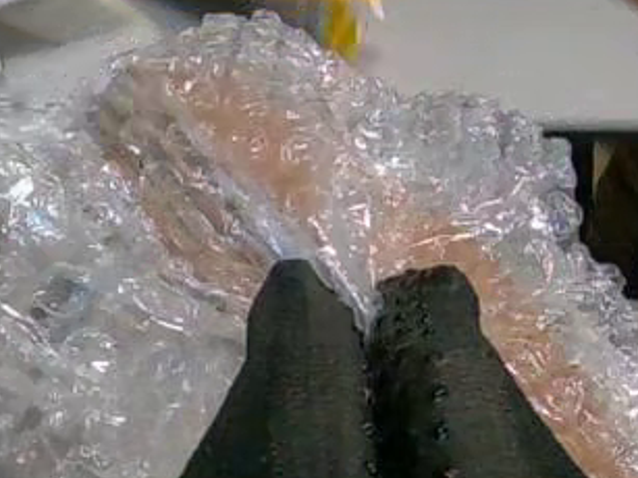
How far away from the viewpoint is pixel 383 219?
0.383 feet

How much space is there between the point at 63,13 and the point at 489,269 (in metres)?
0.391

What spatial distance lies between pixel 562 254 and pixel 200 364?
2.34 inches

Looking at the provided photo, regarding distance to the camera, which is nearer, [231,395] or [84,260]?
[231,395]

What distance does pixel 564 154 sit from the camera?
14.4cm

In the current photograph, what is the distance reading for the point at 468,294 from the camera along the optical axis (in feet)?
0.303

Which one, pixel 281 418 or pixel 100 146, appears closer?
pixel 281 418

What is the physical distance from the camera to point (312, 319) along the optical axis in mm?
80

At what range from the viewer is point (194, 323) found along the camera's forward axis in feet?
0.370

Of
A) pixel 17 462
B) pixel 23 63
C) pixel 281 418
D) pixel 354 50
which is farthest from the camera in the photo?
pixel 354 50

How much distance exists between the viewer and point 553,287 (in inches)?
5.05

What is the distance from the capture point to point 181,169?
119mm

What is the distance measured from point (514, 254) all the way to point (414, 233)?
1.9 centimetres

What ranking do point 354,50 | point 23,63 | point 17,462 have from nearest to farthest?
point 17,462 < point 23,63 < point 354,50

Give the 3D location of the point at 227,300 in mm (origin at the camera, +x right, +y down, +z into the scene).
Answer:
(-12, 8, 113)

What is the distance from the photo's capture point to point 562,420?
0.386ft

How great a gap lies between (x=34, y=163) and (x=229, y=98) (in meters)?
0.030

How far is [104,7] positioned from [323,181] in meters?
0.403

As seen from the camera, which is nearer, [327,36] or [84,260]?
[84,260]

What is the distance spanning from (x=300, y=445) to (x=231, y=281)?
2.04 inches

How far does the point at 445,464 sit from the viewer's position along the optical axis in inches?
2.53

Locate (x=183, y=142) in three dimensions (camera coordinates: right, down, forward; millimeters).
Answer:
(-19, -14, 121)

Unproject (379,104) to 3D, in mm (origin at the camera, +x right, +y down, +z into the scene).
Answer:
(10, -22, 137)
